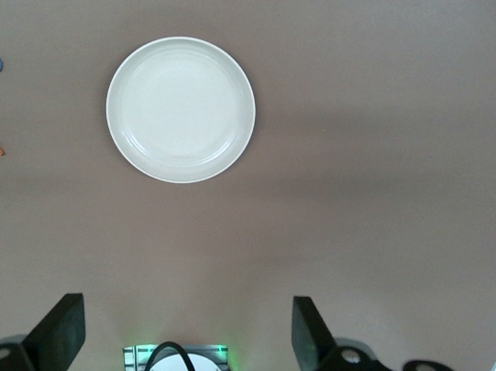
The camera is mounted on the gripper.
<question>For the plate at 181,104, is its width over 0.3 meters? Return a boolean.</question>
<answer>false</answer>
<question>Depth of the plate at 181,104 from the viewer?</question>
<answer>about 19.2 inches</answer>
